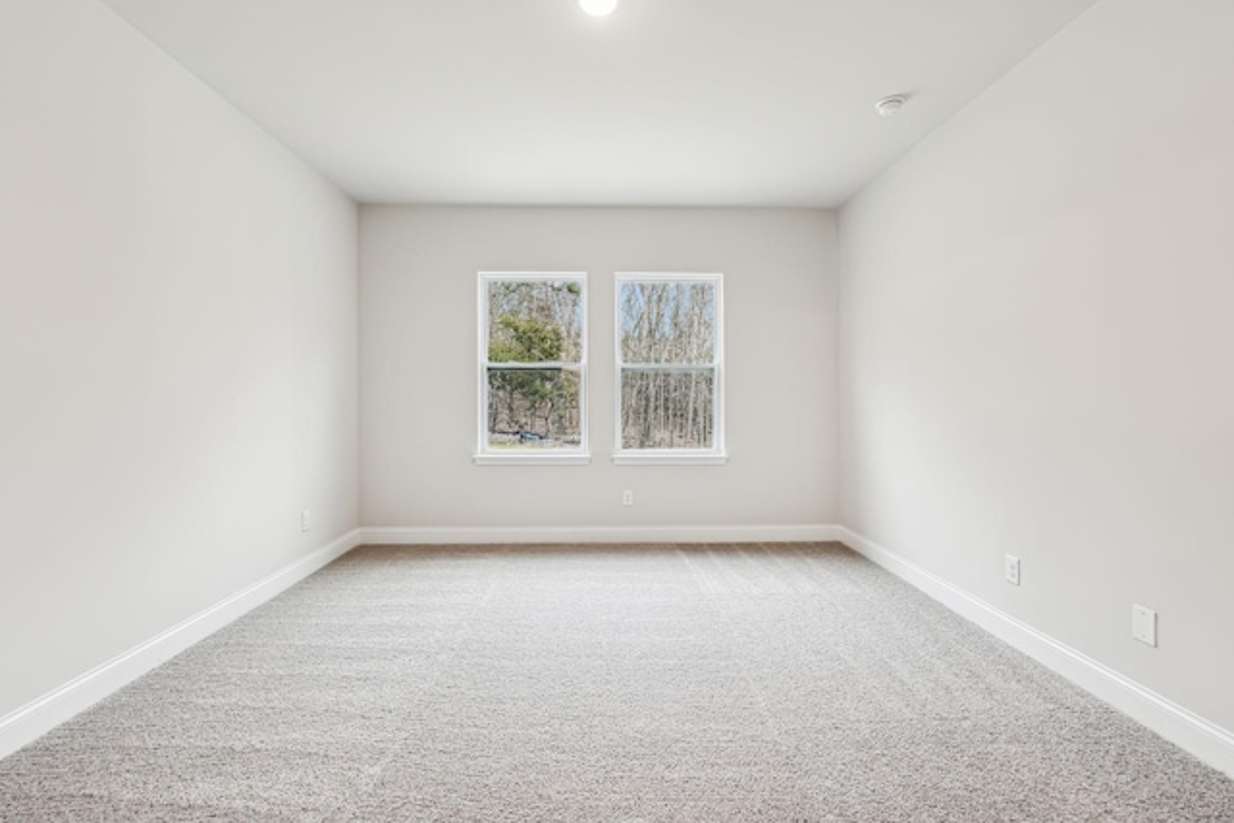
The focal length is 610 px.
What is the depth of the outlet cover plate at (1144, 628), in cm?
205.1
